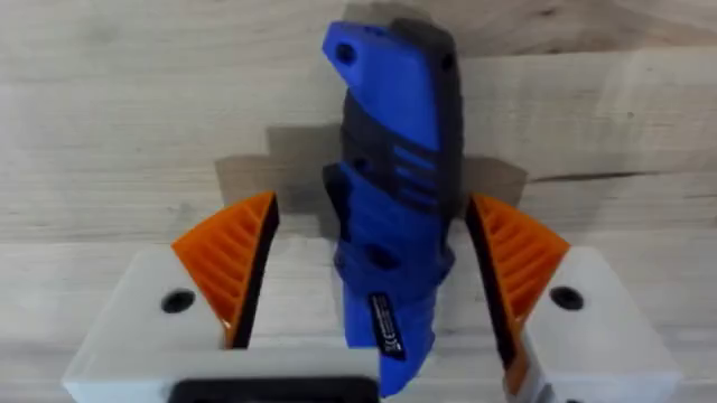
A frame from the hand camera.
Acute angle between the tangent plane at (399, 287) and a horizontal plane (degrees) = 9°
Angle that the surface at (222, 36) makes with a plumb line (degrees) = 90°
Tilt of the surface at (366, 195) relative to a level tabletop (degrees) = 21°
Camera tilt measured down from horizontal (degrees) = 55°
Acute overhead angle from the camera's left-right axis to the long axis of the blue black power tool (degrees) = 85°
